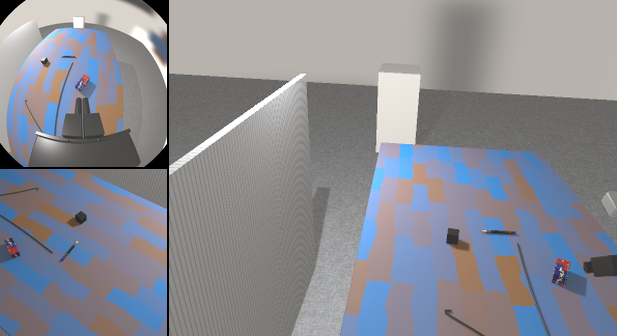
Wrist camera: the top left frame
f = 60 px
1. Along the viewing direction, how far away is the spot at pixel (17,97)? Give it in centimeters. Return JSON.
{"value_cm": 20.1}
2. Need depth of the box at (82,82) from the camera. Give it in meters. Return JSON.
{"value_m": 0.230}
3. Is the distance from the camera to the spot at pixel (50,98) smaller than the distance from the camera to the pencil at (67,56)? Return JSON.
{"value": true}
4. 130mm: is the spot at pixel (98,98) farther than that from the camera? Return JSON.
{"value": true}
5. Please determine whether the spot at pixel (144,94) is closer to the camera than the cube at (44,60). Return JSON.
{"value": false}
